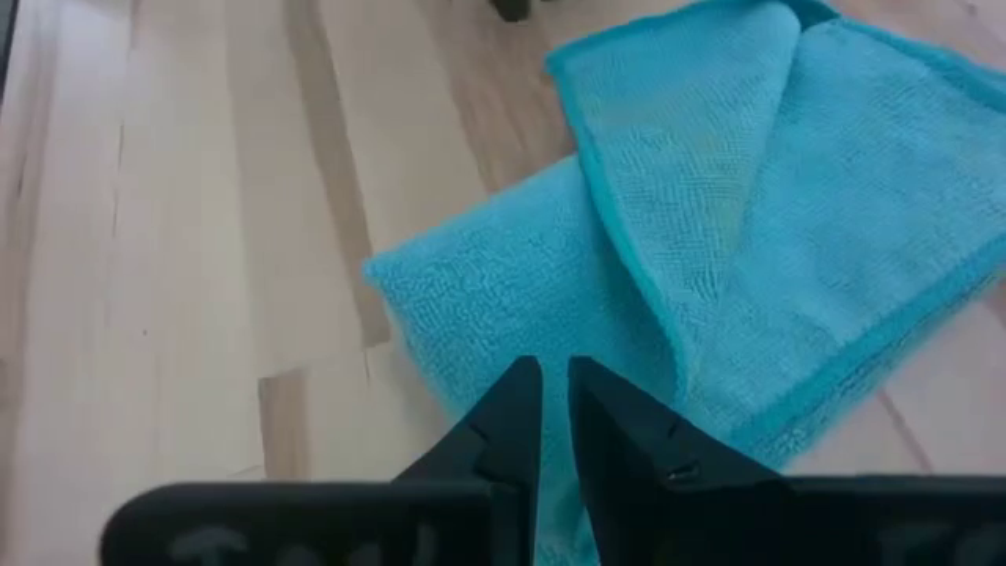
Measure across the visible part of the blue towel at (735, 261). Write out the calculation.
Real size: about 15.3 cm
Edges: (595, 34), (833, 420)
Apparent size = sqrt((833 - 595)^2 + (420 - 34)^2) = 453 px
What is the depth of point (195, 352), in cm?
16.4
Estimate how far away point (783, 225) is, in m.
0.154
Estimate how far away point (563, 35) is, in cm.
21.4
